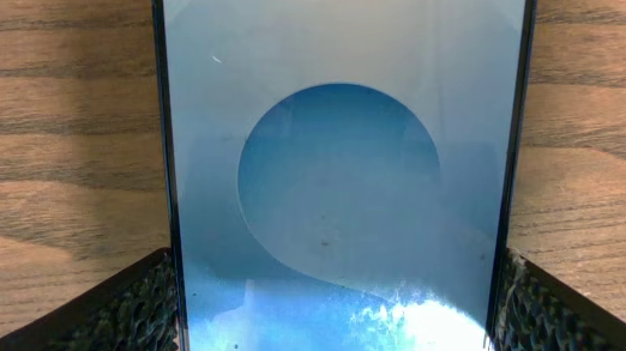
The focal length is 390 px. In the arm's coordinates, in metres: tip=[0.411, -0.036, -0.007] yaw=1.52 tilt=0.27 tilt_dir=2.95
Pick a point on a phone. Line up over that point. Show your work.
Phone: pixel (344, 41)
Going straight down, the gripper lands at: (339, 275)
Error right in the picture ≈ 0.000 m
Error up in the picture ≈ 0.055 m
Picture right, in the arm's axes = (cos(yaw), sin(yaw)) = (cos(1.52), sin(1.52)) = (0.051, 0.999)
Picture up, in the arm's axes = (-sin(yaw), cos(yaw)) = (-0.999, 0.051)
Move = error right × picture right + error up × picture up = 0.000 × (0.051, 0.999) + 0.055 × (-0.999, 0.051) = (-0.055, 0.003) m
Target = tip + move = (0.411, -0.036) + (-0.055, 0.003) = (0.356, -0.033) m
Distance to move = √((-0.055)² + 0.003²) = 0.055 m
Already lined up (within 0.02 m)? 0.055 ≥ 0.02, so no
